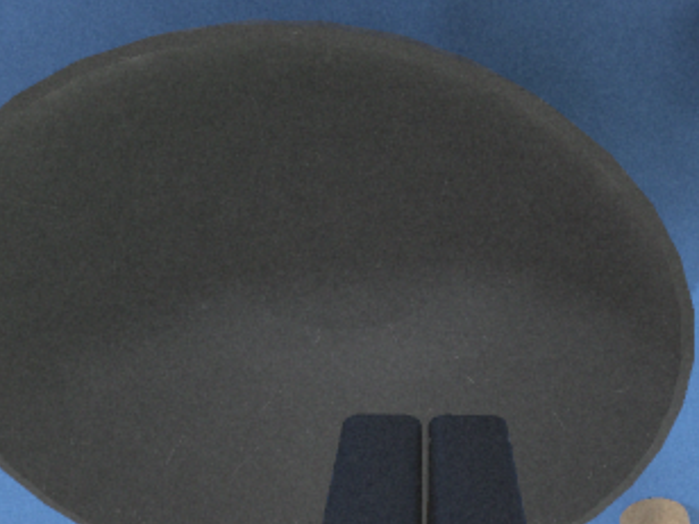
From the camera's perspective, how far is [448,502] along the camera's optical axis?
0.298 ft

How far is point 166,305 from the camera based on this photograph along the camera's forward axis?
28.3cm

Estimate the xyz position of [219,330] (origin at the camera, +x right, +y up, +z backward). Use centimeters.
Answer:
(-4.0, -2.1, -29.2)

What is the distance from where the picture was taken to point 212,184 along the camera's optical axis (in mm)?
261

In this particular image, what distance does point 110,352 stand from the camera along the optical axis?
0.277m

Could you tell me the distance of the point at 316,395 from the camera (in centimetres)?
29.9

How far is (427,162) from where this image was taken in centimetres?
24.9

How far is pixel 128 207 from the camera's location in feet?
0.849

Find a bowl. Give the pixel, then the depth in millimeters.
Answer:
(291, 286), 283 millimeters

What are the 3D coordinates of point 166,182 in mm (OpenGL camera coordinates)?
(-51, 23, -259)

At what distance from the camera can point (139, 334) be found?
0.922ft
